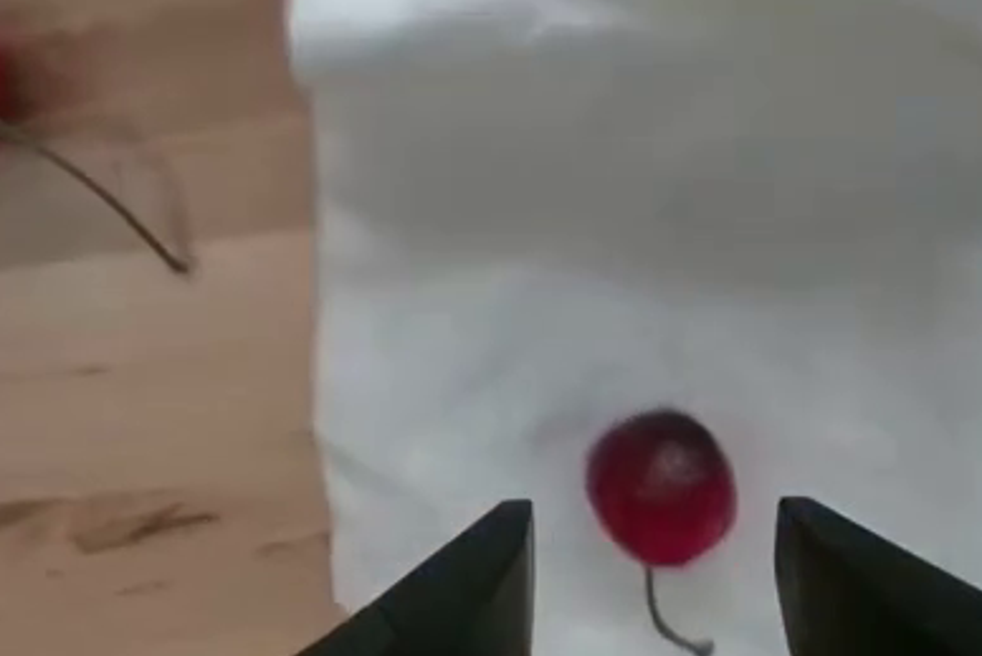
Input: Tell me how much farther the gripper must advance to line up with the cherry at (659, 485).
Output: 14 millimetres
